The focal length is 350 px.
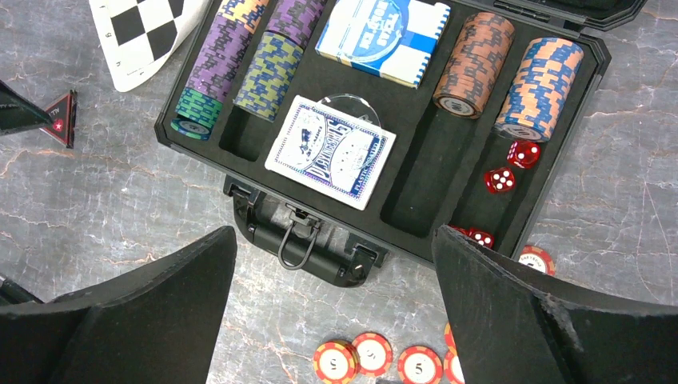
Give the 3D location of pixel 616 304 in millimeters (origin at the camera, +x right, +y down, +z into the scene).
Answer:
(54, 22, 66)

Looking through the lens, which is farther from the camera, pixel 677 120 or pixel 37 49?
pixel 37 49

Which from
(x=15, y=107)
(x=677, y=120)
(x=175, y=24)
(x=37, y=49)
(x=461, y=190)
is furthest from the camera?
(x=37, y=49)

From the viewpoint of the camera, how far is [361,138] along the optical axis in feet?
0.890

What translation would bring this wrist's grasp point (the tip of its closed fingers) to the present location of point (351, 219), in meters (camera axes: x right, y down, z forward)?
(0.013, 0.004, 0.129)

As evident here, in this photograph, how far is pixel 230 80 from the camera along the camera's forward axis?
1.003 feet

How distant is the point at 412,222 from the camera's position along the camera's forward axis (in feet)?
0.953

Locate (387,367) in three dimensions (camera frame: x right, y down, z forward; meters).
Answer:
(0.046, 0.160, 0.317)

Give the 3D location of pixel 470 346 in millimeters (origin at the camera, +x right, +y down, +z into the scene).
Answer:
(42, 48, 108)

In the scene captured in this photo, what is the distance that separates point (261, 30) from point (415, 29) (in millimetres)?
134

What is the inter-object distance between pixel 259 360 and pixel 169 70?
1.061ft

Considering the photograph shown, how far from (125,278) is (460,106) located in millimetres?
248

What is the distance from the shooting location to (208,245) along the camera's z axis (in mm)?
118

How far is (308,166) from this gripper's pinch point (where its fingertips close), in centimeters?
14.0

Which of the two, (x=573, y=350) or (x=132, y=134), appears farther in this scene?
(x=132, y=134)

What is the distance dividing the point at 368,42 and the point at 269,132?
0.110m

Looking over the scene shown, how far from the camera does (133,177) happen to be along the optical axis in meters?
0.382

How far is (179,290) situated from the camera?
96mm

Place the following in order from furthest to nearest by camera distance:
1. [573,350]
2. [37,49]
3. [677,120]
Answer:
[37,49]
[677,120]
[573,350]

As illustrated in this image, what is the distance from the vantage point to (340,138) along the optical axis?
275mm

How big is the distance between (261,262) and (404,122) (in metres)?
0.194

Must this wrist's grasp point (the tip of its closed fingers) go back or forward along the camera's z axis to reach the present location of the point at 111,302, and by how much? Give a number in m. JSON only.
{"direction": "back", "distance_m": 0.079}

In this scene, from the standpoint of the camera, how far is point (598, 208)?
0.293m

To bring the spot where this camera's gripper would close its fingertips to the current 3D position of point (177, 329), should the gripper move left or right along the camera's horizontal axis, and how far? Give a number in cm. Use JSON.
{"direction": "left", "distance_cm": 4.3}

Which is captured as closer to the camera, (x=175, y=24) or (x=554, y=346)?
(x=554, y=346)

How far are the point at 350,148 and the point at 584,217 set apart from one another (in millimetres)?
211

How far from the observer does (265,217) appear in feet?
1.143
